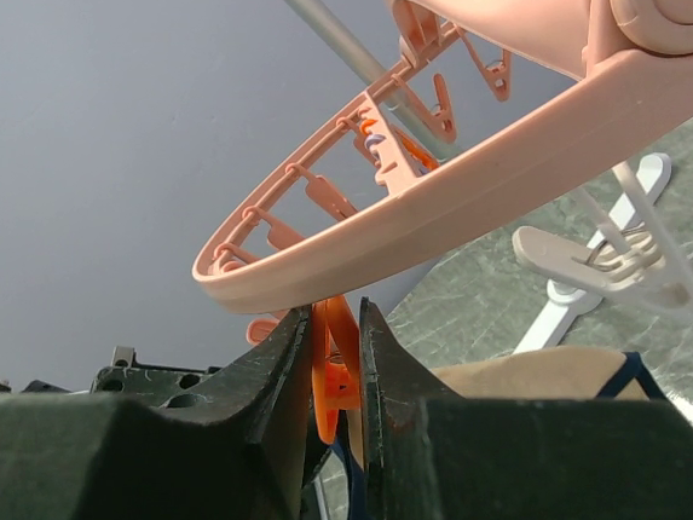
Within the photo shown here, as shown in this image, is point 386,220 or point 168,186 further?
point 168,186

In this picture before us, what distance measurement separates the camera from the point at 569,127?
3.22 inches

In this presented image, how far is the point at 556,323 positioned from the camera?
0.529m

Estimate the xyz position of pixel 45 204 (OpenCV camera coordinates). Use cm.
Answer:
(-41.9, -7.7, 66.1)

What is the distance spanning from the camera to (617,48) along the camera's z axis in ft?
0.257

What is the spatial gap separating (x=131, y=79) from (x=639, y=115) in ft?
2.186

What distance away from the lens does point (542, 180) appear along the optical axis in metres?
0.088

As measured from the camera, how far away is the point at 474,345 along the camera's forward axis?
0.633 metres

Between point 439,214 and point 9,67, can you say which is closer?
point 439,214

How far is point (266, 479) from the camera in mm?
68

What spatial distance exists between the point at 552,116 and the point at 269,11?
0.632 metres

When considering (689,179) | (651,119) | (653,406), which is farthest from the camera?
(689,179)

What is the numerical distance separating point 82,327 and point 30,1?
45.5 cm

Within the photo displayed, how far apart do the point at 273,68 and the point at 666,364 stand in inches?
22.80

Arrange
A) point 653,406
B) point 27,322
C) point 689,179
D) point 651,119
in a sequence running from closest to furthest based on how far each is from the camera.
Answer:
point 653,406 → point 651,119 → point 689,179 → point 27,322

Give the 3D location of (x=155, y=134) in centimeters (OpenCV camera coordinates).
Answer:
(-26.3, -17.2, 65.3)

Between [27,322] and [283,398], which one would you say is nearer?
[283,398]

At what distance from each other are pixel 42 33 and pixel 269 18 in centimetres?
27.5

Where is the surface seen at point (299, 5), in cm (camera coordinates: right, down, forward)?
(-3.6, -19.4, 35.8)

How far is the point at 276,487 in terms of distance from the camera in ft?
0.246

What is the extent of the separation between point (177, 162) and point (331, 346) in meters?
0.603

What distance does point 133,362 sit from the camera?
0.233 meters

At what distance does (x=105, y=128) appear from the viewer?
63.6 cm
